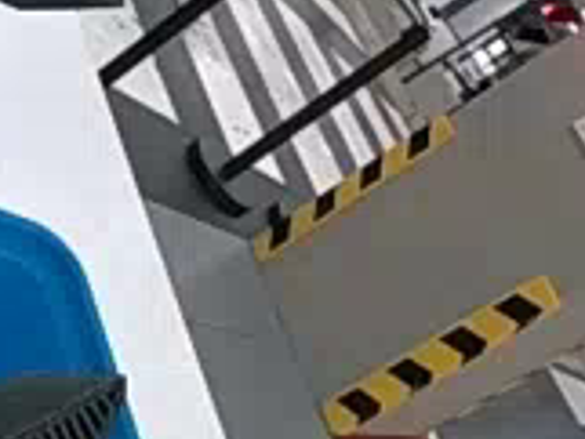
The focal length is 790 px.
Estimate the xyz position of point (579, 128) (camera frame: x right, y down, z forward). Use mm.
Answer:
(856, -270, 2258)

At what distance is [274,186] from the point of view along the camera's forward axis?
329.4 centimetres

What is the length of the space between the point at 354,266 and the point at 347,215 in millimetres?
176

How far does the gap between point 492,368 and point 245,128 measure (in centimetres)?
147.4

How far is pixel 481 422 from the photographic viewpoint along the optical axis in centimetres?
397.7

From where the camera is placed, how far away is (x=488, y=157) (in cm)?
238.4

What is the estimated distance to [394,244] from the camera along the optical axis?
2.47 metres

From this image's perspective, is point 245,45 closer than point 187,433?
No

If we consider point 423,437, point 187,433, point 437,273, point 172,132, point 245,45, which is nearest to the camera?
point 187,433

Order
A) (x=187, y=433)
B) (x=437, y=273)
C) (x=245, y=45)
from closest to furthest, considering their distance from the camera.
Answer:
1. (x=187, y=433)
2. (x=437, y=273)
3. (x=245, y=45)

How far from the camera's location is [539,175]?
2.28 metres

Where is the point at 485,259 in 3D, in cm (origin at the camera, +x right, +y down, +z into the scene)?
(57.4, 11.9, 229.9)

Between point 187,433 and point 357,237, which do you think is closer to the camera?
point 187,433

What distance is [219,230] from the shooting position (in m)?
2.61

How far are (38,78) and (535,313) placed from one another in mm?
1885

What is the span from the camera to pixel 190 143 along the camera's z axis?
2811 millimetres

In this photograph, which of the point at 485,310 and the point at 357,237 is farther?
the point at 357,237

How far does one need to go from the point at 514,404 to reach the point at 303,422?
9.383ft

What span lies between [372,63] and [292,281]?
778mm

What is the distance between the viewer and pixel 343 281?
2.53 meters

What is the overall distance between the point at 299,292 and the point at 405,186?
1.590 ft

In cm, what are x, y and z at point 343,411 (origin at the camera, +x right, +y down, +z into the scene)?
(16.3, 58.9, 244.4)

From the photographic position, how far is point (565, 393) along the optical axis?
258.35 inches
